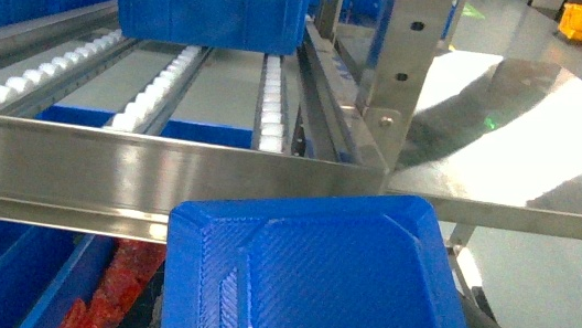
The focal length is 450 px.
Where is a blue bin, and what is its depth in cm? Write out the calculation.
Position in the image: (311, 309)
Edge pixels: (163, 309), (461, 309)
Size in the image = 461 - 163 = 298 px
Real size ≈ 4.5 cm
Depth = focal length * real size / size in the image = 450 * 4.5 / 298 = 6.8 cm
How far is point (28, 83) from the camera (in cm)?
51.0
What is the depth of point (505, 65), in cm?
100.7
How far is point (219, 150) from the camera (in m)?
0.339
